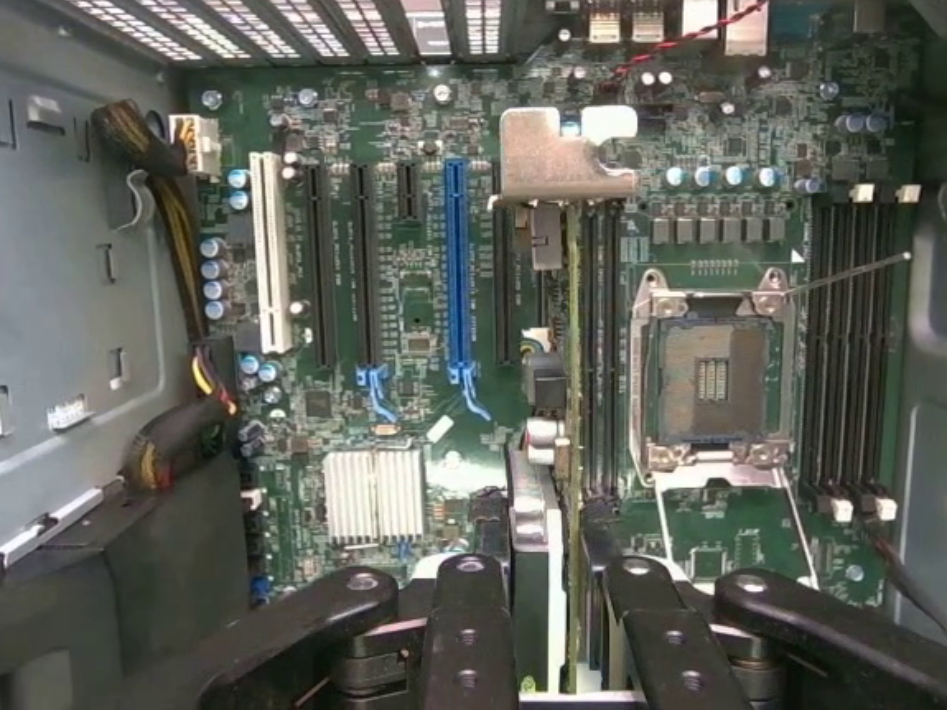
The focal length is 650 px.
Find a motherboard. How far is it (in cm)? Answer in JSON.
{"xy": [429, 326], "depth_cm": 29.5}
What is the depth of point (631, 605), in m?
0.096
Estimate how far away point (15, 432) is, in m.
0.186
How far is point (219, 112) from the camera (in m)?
0.282
